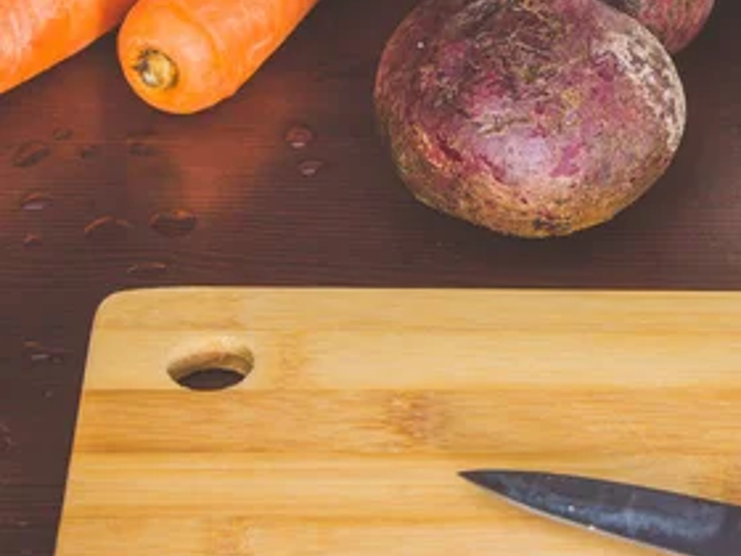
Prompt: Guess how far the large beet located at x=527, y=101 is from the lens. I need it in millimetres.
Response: Somewhere near 773 millimetres.

